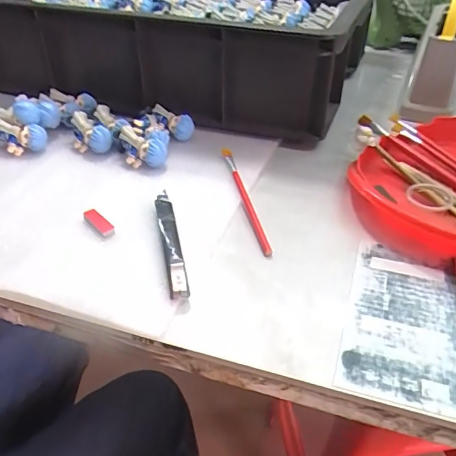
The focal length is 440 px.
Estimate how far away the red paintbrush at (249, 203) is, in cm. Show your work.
Edge pixels: (223, 148), (270, 258)
Real size across the line of sight ≈ 11.4 cm
Size in pixels = sqrt((270 - 223)^2 + (258 - 148)^2) = 120 px
Depth = focal length * real size / size in pixels = 440 * 11.4 / 120 = 41.8 cm
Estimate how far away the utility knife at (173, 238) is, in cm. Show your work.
Edge pixels: (163, 190), (182, 298)
Real size across the line of sight ≈ 9.1 cm
Size in pixels = sqrt((182 - 163)^2 + (298 - 190)^2) = 110 px
Depth = focal length * real size / size in pixels = 440 * 9.1 / 110 = 36.4 cm
